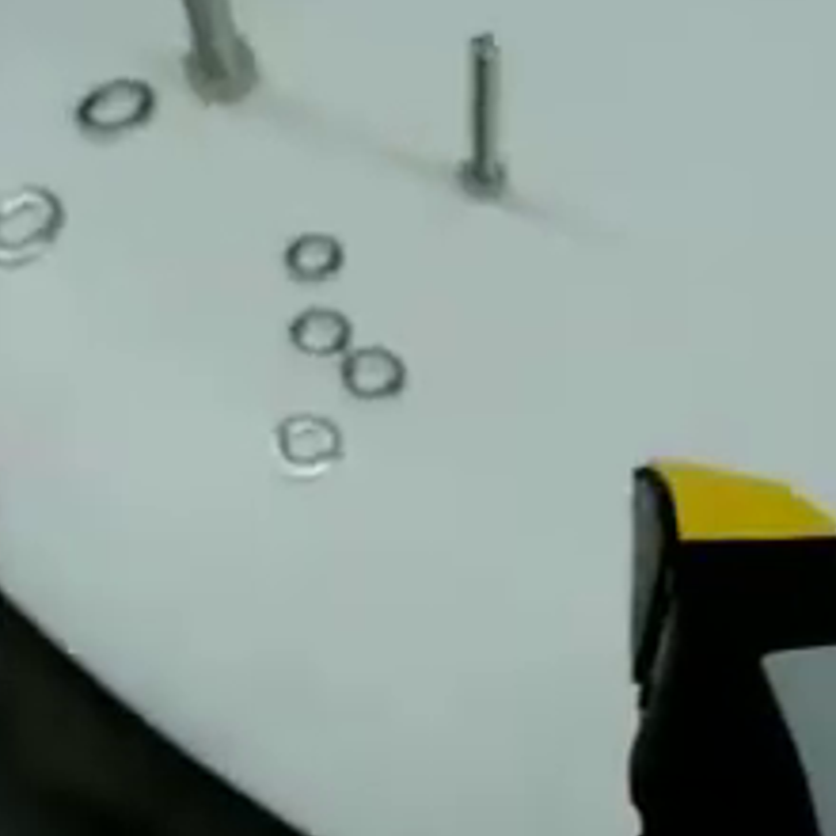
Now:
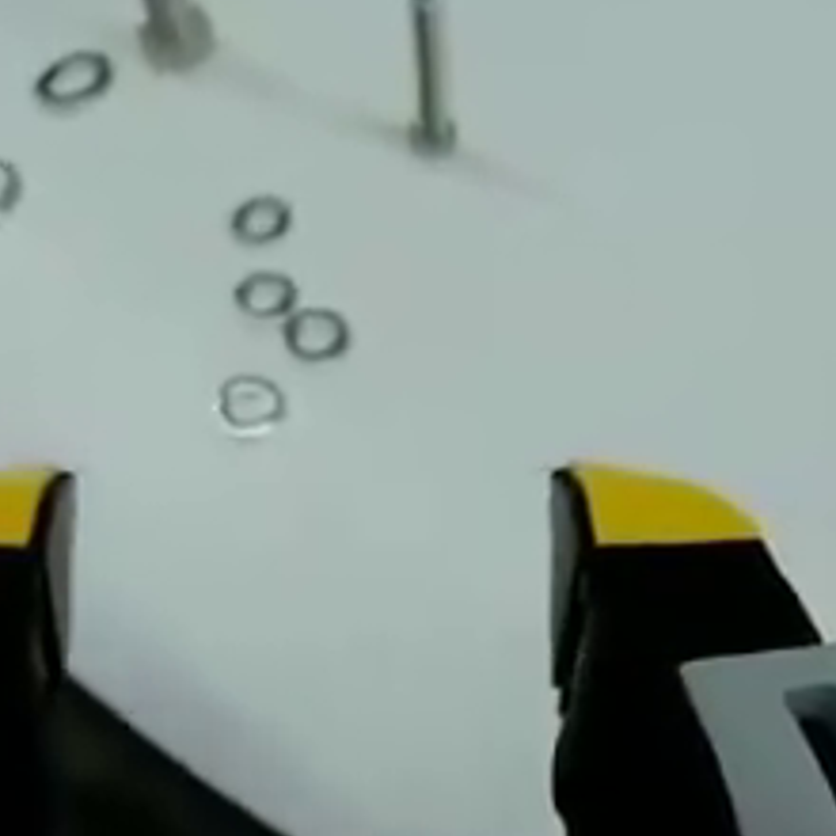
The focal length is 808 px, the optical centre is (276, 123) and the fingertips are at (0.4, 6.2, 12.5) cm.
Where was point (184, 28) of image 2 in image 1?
[230, 60]
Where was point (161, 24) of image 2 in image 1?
[208, 56]
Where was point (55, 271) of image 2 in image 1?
[100, 304]
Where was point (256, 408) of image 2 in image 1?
[313, 446]
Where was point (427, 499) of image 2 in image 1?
[485, 534]
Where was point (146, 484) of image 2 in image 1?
[202, 523]
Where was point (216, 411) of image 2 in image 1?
[274, 449]
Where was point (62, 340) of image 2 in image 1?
[111, 374]
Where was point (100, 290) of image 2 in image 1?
[150, 325]
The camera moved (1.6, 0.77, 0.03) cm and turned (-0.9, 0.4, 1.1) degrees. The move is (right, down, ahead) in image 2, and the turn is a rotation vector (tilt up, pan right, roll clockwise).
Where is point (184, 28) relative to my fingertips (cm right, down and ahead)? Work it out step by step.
In image 1: (230, 60)
Lens distortion: small
Without the rotation = (230, 60) rotated by (0.9, -0.4, -1.1) degrees = (223, 48)
Shift in x = 223 - 184 = 39 px
Pixels from centre = 223 - 276 = -53 px
Depth = (focal length * move right - pixels from centre * move ahead) / shift = (808 * 1.6 - (-53) * 0.03) / 39 = (1292.8 - (-1.59)) / 39 = 1294.39 / 39 = 33.2 cm
Right of the camera = (x - centre x) * depth / focal length = (184 - 276) * 33.2 / 808 = -3.8 cm
Down from the camera = (y - centre y) * depth / focal length = (28 - 123) * 33.2 / 808 = -3.9 cm
From the fingertips = (right, down, depth) - fingertips = (-3.8, -3.9, 33.2) - (0.4, 6.2, 12.5) = (-4.2, -10.1, 20.7) cm
Between the fingers? no
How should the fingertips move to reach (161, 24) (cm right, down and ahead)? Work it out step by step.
In image 1: (208, 56)
Lens distortion: small
Without the rotation = (208, 56) rotated by (0.9, -0.4, -1.1) degrees = (201, 45)
Shift in x = 201 - 161 = 40 px
Pixels from centre = 201 - 276 = -75 px
Depth = (focal length * move right - pixels from centre * move ahead) / shift = (808 * 1.6 - (-75) * 0.03) / 40 = (1292.8 - (-2.25)) / 40 = 1295.05 / 40 = 32.4 cm
Right of the camera = (x - centre x) * depth / focal length = (161 - 276) * 32.4 / 808 = -4.6 cm
Down from the camera = (y - centre y) * depth / focal length = (24 - 123) * 32.4 / 808 = -4.0 cm
From the fingertips = (right, down, depth) - fingertips = (-4.6, -4.0, 32.4) - (0.4, 6.2, 12.5) = (-5.0, -10.2, 19.9) cm
Between the fingers? no
